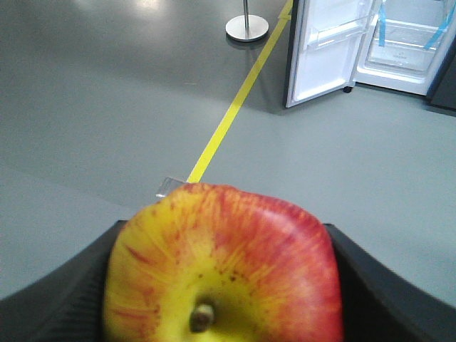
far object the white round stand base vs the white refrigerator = white round stand base
